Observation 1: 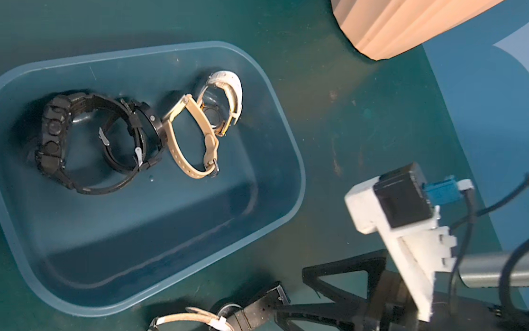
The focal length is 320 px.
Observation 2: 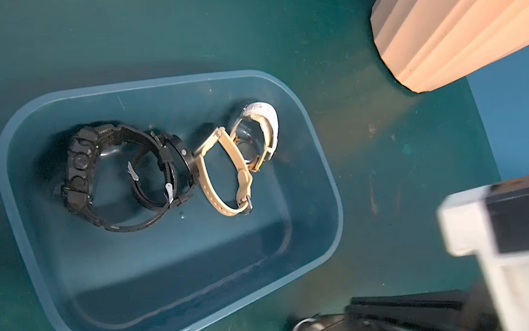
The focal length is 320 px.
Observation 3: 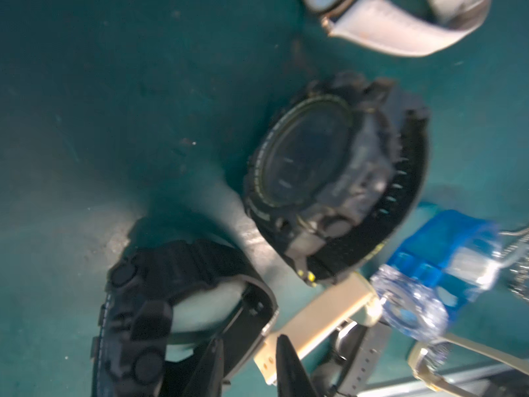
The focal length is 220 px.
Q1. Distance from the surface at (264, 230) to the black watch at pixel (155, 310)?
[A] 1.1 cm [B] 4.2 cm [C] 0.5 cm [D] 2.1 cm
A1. B

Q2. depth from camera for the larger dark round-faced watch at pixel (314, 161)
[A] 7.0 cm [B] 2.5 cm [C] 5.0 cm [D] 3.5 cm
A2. A

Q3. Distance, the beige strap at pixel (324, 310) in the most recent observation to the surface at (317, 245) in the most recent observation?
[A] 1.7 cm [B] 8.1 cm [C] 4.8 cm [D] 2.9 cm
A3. C

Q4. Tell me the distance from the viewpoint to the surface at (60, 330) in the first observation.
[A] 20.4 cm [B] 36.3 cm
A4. A

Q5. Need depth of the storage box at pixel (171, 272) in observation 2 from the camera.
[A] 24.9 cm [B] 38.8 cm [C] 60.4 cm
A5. A

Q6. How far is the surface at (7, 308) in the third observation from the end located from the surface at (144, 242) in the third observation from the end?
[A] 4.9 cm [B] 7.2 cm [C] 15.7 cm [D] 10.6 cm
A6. D

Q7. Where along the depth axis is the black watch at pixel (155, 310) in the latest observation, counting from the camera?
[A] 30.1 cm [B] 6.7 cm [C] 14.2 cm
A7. B

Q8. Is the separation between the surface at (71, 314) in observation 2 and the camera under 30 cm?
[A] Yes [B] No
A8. A

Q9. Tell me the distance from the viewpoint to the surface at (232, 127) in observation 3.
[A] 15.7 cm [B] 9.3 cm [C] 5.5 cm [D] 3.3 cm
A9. B

